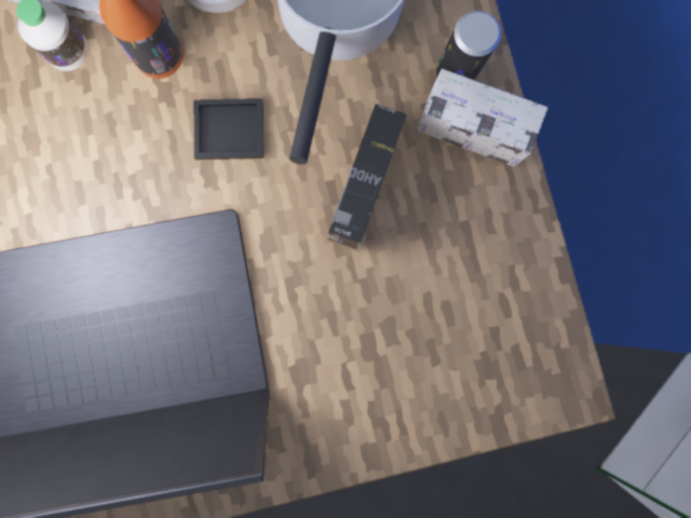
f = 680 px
> distance camera point <567, 241>
168.5 cm.
> distance camera the box located at <366, 176>
80.6 cm.
> distance camera the tray located at <228, 128>
89.1 cm.
> distance camera the can located at <470, 44>
77.6 cm.
> distance camera point <147, 318>
85.7 cm.
